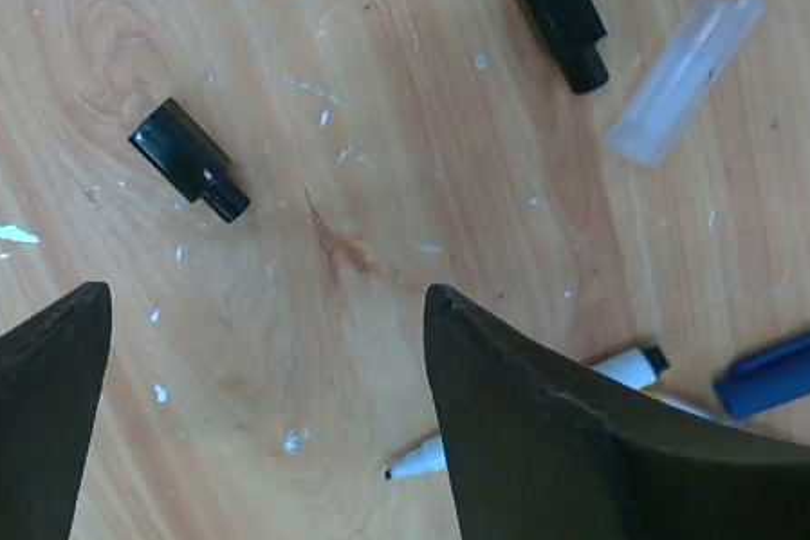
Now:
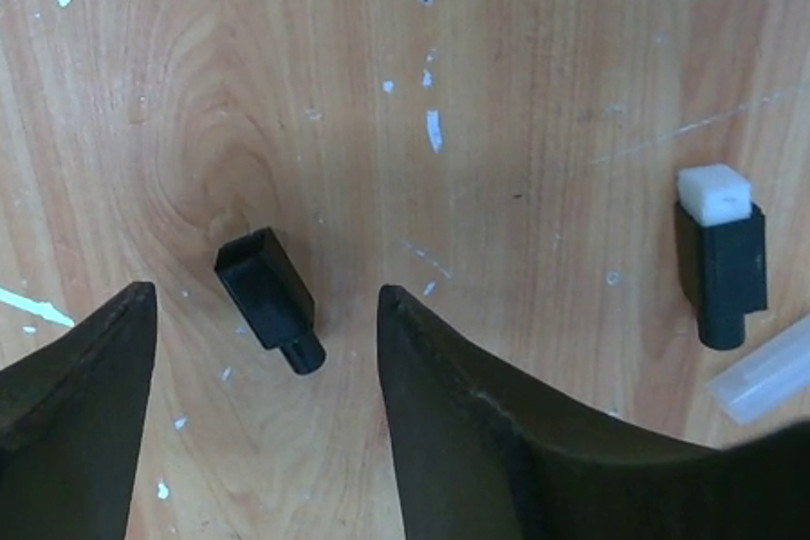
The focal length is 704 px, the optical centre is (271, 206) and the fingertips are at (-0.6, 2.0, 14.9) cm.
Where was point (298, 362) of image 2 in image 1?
[224, 208]
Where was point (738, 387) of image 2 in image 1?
[633, 132]
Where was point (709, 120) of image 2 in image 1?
out of view
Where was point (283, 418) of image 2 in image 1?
[242, 285]
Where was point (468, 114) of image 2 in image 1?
out of view
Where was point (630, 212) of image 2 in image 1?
out of view
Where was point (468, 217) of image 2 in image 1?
[333, 40]
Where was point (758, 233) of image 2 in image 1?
out of view
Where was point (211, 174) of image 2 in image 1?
[110, 62]
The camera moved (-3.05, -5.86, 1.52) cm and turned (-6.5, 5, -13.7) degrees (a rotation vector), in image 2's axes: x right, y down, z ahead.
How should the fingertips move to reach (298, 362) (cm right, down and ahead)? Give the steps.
Match in image 1: (224, 208)
Lens distortion: small
Corrected for the turn = (224, 208) rotated by (6.5, -5, 13.7) degrees = (172, 109)
Disparity in y = 109 - 362 = -253 px
Pixels from centre = 109 - 206 = -97 px
Depth = (focal length × move down - pixels from centre × move ahead) / disparity = (704 × (-5.86) - (-97) × 1.52) / (-253) = (-4125.44 - (-147.44)) / (-253) = -3978 / (-253) = 15.7 cm
Right of the camera = (x - centre x) × depth / focal length = (298 - 271) × 15.7 / 704 = 0.6 cm
Down from the camera = (y - centre y) × depth / focal length = (362 - 206) × 15.7 / 704 = 3.5 cm
Offset = (right, down, depth) - fingertips = (0.6, 3.5, 15.7) - (-0.6, 2.0, 14.9) = (1.2, 1.5, 0.8) cm
Between the fingers? maybe
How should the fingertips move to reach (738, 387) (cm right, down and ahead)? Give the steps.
Match in image 1: (633, 132)
Lens distortion: small
Corrected for the turn = (633, 132) rotated by (6.5, -5, 13.7) degrees = (579, 134)
Disparity in y = 134 - 387 = -253 px
Pixels from centre = 134 - 206 = -72 px
Depth = (focal length × move down - pixels from centre × move ahead) / disparity = (704 × (-5.86) - (-72) × 1.52) / (-253) = (-4125.44 - (-109.44)) / (-253) = -4016 / (-253) = 15.9 cm
Right of the camera ≈ 10.7 cm
Down from the camera ≈ 4.1 cm
Offset = (right, down, depth) - fingertips = (10.7, 4.1, 15.9) - (-0.6, 2.0, 14.9) = (11.3, 2.1, 1.0) cm
Between the fingers? no
